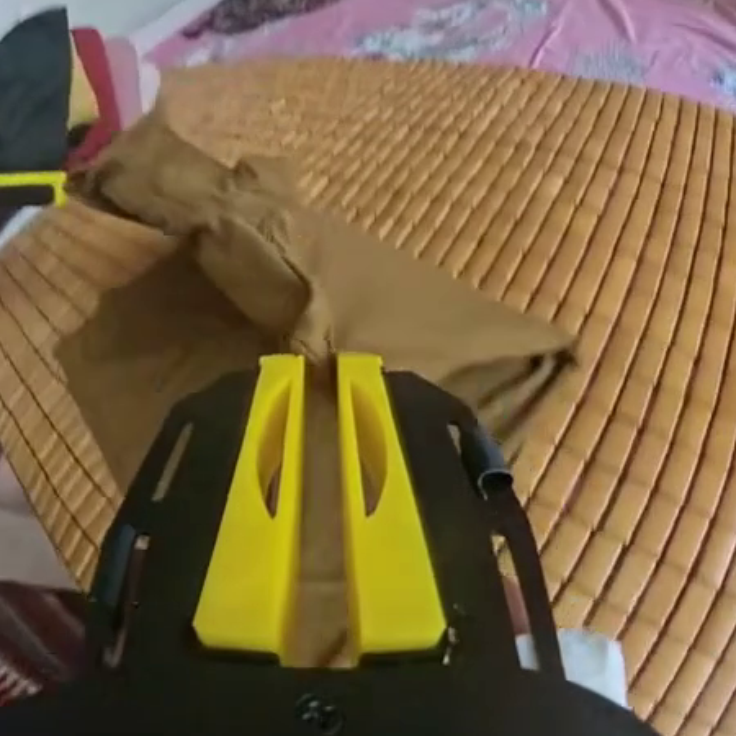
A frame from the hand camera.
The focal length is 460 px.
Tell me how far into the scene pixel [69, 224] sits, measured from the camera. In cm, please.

59.9 cm

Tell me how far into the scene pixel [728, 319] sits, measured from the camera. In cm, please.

28.5 cm

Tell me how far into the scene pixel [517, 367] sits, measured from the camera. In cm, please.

29.4 cm

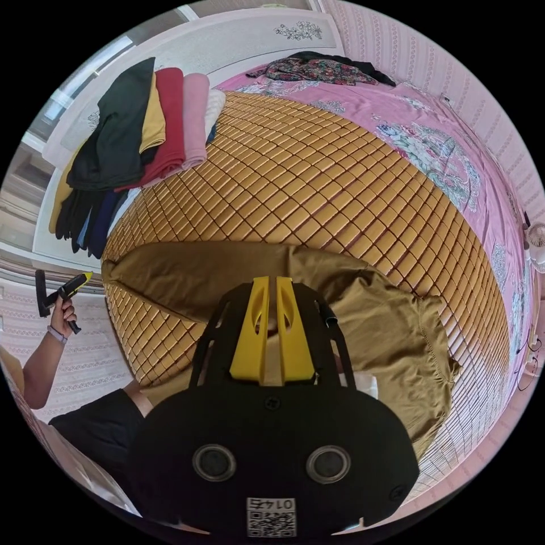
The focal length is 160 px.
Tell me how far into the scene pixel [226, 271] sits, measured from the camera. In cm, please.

22.3 cm

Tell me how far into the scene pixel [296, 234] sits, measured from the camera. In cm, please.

21.1 cm

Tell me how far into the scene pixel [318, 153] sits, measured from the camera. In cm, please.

22.1 cm

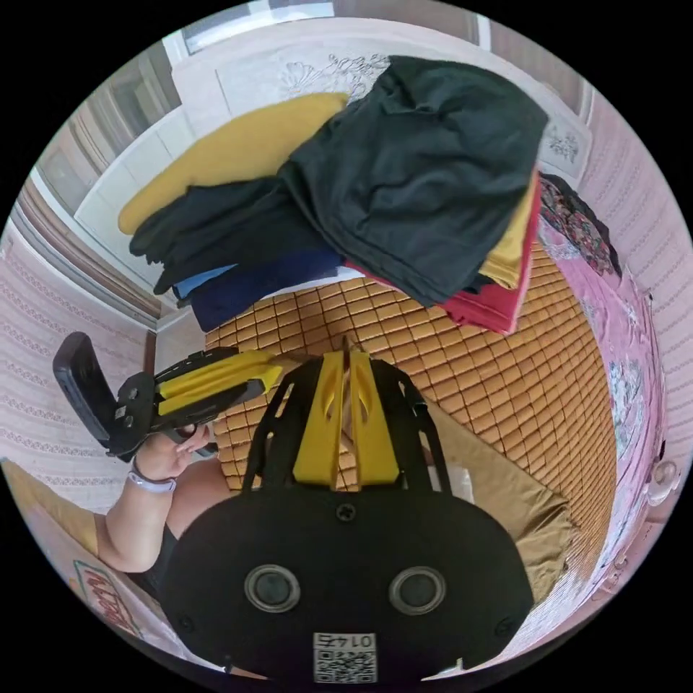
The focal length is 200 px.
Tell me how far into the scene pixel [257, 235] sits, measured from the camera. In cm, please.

16.3 cm

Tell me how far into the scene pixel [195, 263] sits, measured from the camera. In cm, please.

17.6 cm

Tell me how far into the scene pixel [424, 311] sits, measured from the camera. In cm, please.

28.3 cm

